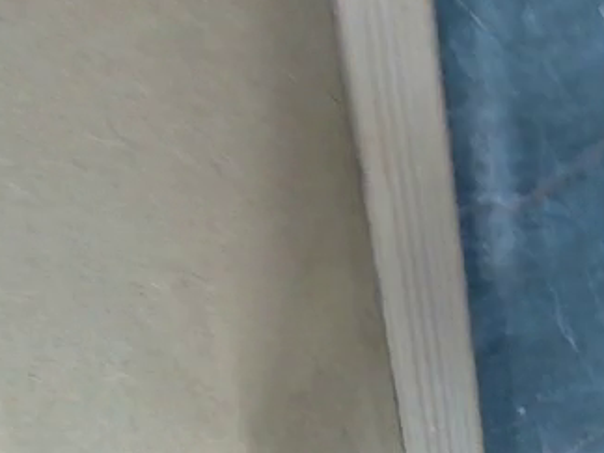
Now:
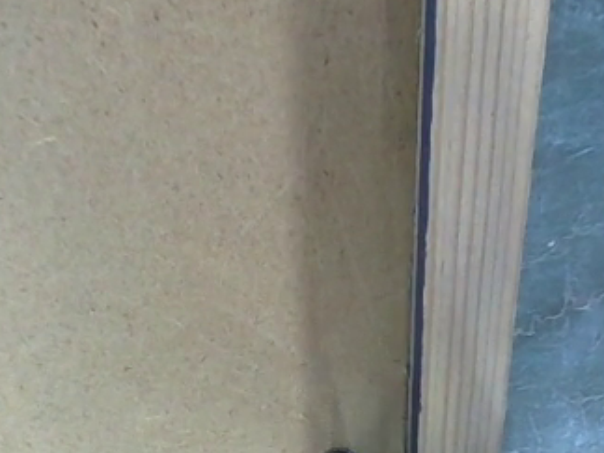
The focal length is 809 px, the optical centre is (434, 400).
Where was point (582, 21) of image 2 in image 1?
[508, 243]
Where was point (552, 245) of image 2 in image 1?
[522, 411]
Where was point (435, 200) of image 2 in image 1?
[403, 394]
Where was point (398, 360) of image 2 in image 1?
out of view
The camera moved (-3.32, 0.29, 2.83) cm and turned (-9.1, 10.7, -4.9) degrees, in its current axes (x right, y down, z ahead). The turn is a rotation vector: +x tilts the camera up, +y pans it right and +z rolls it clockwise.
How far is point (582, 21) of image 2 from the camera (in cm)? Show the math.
Match in image 1: (508, 243)
Lens distortion: small
Without the rotation = (508, 243) rotated by (9.1, -10.7, 4.9) degrees = (376, 105)
Disparity in x = 376 - 582 = -206 px
Pixels from centre = 376 - 434 = -58 px
Depth = (focal length · move right - pixels from centre · move ahead) / disparity = (809 · (-3.32) - (-58) · 2.83) / (-206) = (-2685.88 - (-164.14)) / (-206) = -2521.74 / (-206) = 12.2 cm
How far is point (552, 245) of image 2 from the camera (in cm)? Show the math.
Match in image 1: (522, 411)
Lens distortion: small
Without the rotation = (522, 411) rotated by (9.1, -10.7, 4.9) degrees = (375, 283)
Disparity in x = 375 - 552 = -177 px
Pixels from centre = 375 - 434 = -59 px
Depth = (focal length · move right - pixels from centre · move ahead) / disparity = (809 · (-3.32) - (-59) · 2.83) / (-177) = (-2685.88 - (-166.97)) / (-177) = -2518.91 / (-177) = 14.2 cm
